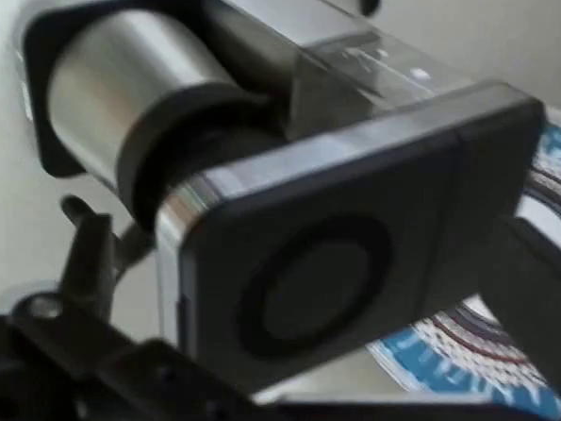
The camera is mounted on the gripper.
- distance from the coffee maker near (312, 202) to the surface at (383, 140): 5.8cm
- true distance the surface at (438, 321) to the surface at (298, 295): 48.6cm
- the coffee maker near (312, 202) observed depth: 37.5cm
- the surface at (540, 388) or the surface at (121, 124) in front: The surface at (121, 124)
